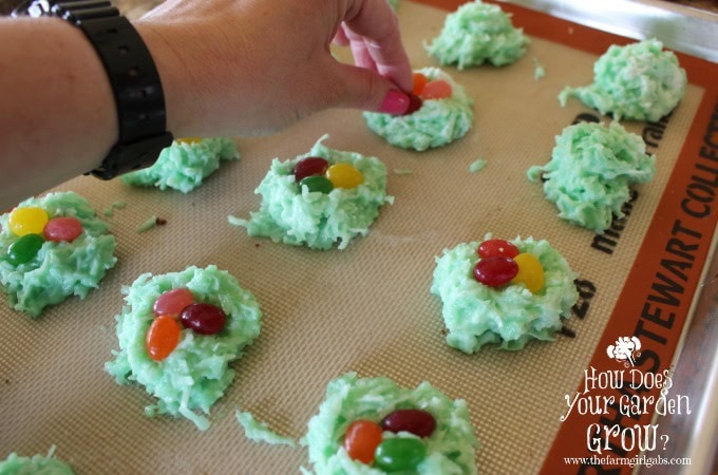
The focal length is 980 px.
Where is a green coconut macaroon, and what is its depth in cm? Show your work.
Position in the image: (193, 341)
Edges: (145, 411), (221, 271)
Size in the image = sqrt((221 - 145)^2 + (411 - 271)^2) = 159 px
Actual size ≈ 5.8 cm
Depth = focal length * actual size / size in the image = 980 * 5.8 / 159 = 35.7 cm
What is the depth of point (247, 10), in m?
0.35
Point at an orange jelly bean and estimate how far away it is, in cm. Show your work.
Position in the image: (163, 337)
Edges: (153, 359), (171, 317)
Size in the image = sqrt((171 - 153)^2 + (359 - 317)^2) = 46 px
Actual size ≈ 1.7 cm
Depth = focal length * actual size / size in the image = 980 * 1.7 / 46 = 36.2 cm
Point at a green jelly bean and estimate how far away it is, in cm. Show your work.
Position in the image: (399, 454)
Edges: (374, 458), (426, 450)
Size in the image = sqrt((426 - 374)^2 + (458 - 450)^2) = 53 px
Actual size ≈ 1.7 cm
Depth = focal length * actual size / size in the image = 980 * 1.7 / 53 = 31.4 cm
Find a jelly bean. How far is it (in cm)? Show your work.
Position in the image: (410, 422)
Edges: (381, 420), (435, 423)
Size in the image = sqrt((435 - 381)^2 + (423 - 420)^2) = 54 px
Actual size ≈ 1.8 cm
Depth = focal length * actual size / size in the image = 980 * 1.8 / 54 = 32.7 cm
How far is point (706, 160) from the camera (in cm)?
43.4
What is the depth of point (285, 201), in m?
0.40
